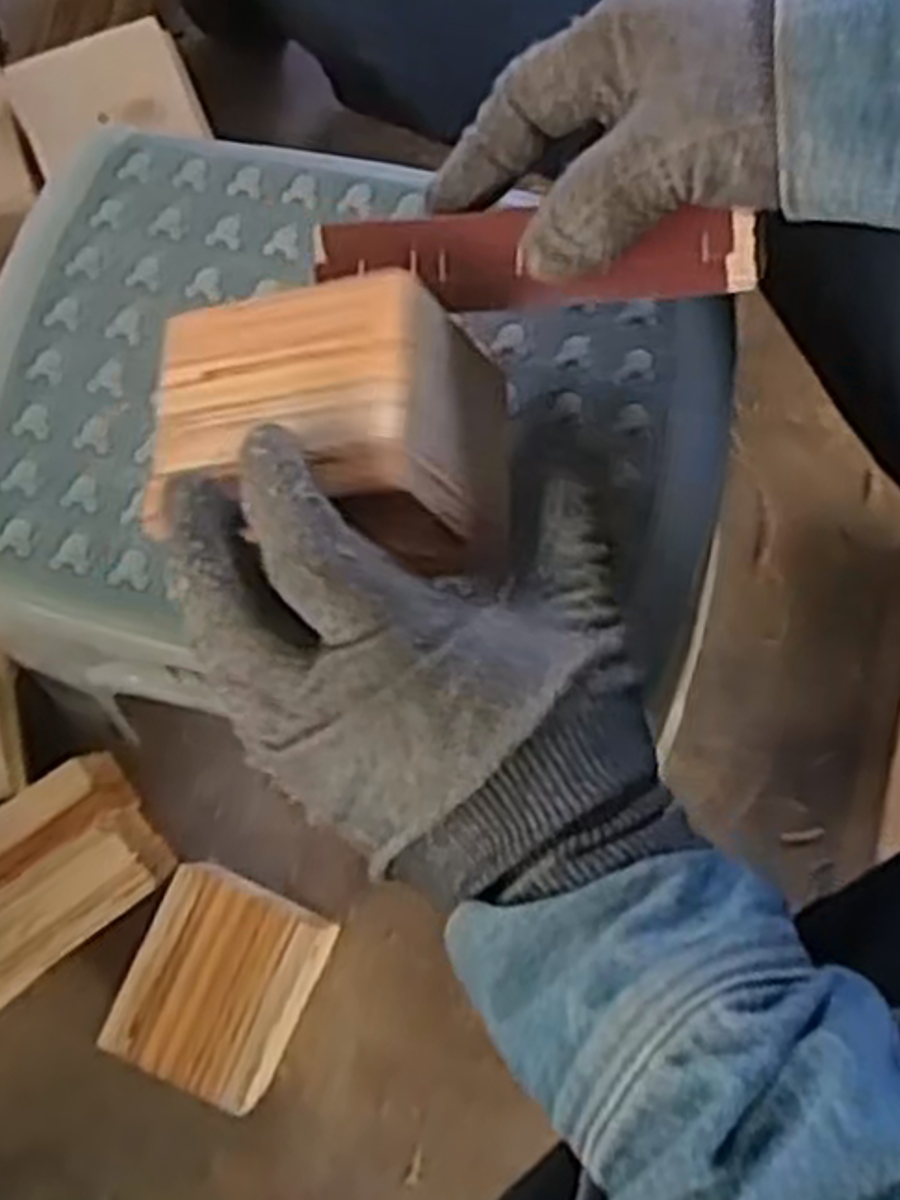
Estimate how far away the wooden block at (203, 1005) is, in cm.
70.6
